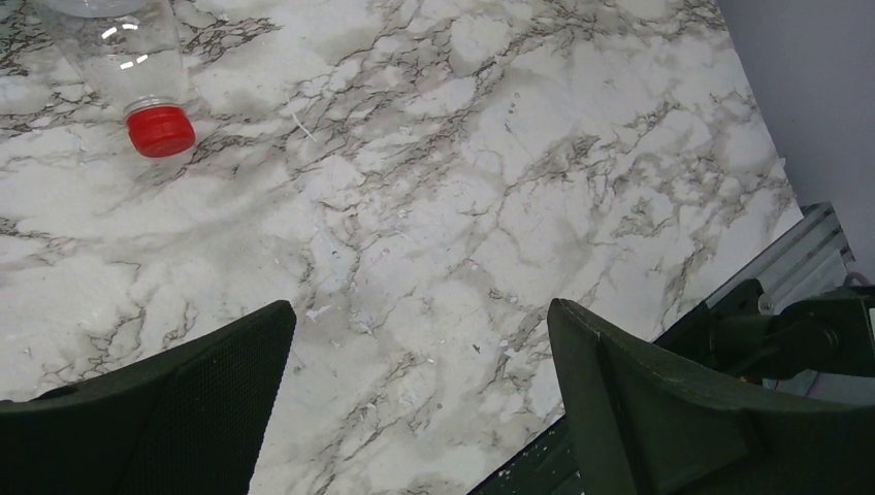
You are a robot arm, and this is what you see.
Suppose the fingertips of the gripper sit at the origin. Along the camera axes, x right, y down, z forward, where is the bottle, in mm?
(-199, -156, 130)
